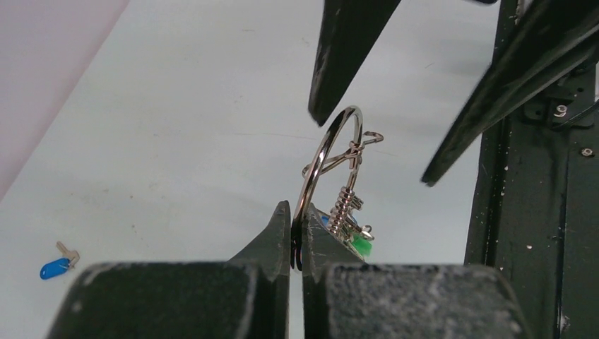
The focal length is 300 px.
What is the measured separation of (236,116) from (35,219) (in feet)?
1.18

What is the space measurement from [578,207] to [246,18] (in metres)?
0.55

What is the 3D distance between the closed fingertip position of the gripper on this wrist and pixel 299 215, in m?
0.03

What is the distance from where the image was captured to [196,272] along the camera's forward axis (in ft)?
0.11

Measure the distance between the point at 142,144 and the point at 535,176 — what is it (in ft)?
1.79

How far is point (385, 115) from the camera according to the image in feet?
1.37

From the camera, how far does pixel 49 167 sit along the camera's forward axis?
513mm

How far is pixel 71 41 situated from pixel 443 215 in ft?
2.28

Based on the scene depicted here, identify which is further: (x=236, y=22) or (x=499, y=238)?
(x=236, y=22)

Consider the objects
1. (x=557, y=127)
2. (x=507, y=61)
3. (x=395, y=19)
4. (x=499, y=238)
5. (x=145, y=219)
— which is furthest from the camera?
(x=395, y=19)

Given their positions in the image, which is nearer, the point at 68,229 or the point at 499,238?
the point at 499,238

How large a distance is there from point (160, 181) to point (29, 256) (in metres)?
0.23

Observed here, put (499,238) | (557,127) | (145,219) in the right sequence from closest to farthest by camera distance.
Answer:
1. (499,238)
2. (557,127)
3. (145,219)

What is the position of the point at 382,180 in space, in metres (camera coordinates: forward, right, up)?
(0.385, 0.102, -0.013)

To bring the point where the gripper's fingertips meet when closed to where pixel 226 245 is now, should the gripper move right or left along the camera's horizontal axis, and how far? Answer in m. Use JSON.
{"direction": "left", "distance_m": 0.096}

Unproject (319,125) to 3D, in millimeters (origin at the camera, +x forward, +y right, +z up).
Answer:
(130, 8, 19)

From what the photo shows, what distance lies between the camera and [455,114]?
397mm

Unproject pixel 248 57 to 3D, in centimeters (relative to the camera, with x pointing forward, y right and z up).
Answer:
(51.0, -8.9, 18.9)

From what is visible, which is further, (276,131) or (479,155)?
(276,131)

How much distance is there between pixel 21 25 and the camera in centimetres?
49.2

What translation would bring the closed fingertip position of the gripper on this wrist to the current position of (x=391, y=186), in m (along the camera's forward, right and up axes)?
(0.230, 0.114, -0.002)

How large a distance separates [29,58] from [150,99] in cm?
21.0

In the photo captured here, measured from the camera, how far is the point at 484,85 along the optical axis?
3.42 inches

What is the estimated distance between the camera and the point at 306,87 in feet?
1.52

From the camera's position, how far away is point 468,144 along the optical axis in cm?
9.7

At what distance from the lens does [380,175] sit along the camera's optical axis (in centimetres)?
38.8

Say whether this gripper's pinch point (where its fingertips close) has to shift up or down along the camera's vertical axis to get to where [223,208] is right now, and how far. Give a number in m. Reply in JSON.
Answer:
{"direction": "down", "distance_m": 0.034}
